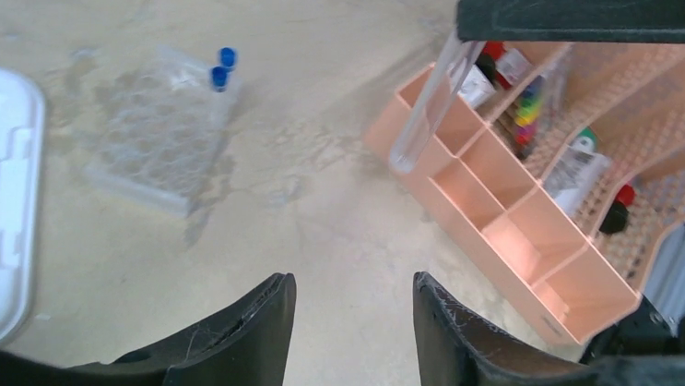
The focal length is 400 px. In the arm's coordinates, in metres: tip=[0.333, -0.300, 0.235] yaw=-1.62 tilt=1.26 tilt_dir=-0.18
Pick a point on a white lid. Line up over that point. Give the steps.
White lid: pixel (10, 102)
Where the gripper would land: (262, 336)
Offset right in the image ≈ -0.211 m
Offset up in the image ≈ 0.160 m
Image right, in the arm's axes = (cos(yaw), sin(yaw)) = (cos(-1.62), sin(-1.62)) = (-0.049, -0.999)
Image up, in the arm's axes = (-sin(yaw), cos(yaw)) = (0.999, -0.049)
Move = offset right × image right + offset up × image up = -0.211 × (-0.049, -0.999) + 0.160 × (0.999, -0.049) = (0.170, 0.203) m
New position = tip + move = (0.333, -0.300) + (0.170, 0.203) = (0.503, -0.097) m
Distance to move = √(0.170² + 0.203²) = 0.265 m
Lined up already (within 0.02 m)? 0.265 ≥ 0.02, so no
